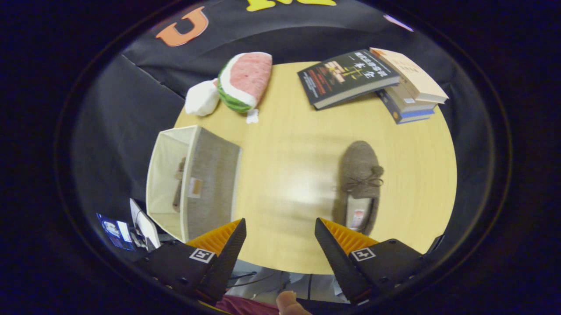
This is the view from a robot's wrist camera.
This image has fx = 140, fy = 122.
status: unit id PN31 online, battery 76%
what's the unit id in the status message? it's PN31
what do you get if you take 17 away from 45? you get 28
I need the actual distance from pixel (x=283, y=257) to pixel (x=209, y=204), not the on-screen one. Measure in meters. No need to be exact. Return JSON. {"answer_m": 0.24}
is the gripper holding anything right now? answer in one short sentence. no, the gripper's jaws are open and empty.
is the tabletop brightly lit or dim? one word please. bright
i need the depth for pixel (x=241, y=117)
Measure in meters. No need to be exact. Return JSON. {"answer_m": 0.42}
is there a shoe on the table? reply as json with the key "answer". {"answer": "yes"}
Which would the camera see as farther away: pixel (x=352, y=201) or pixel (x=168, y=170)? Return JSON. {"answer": "pixel (x=168, y=170)"}
